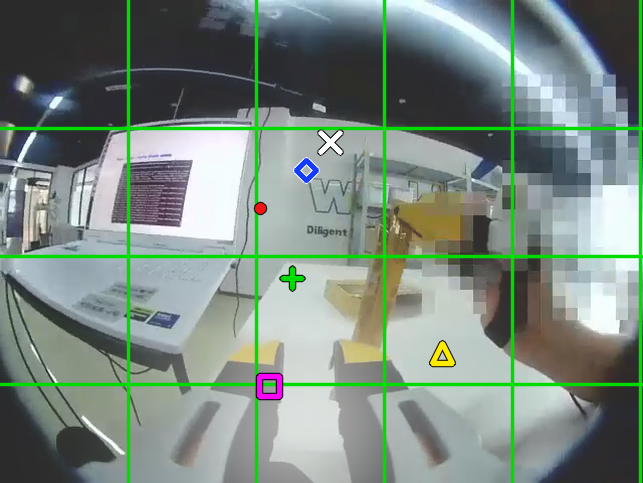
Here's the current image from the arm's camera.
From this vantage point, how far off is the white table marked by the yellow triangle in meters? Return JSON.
{"answer_m": 0.27}

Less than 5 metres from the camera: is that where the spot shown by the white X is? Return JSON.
{"answer": true}

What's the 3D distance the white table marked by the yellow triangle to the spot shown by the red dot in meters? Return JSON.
{"answer_m": 2.52}

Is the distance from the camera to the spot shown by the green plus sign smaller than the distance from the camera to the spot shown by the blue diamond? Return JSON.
{"answer": true}

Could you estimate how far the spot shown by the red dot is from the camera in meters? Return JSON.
{"answer_m": 2.55}

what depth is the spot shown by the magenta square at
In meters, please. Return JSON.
{"answer_m": 0.07}

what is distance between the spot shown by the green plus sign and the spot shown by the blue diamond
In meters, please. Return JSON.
{"answer_m": 2.22}

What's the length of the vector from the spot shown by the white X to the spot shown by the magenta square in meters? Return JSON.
{"answer_m": 3.01}

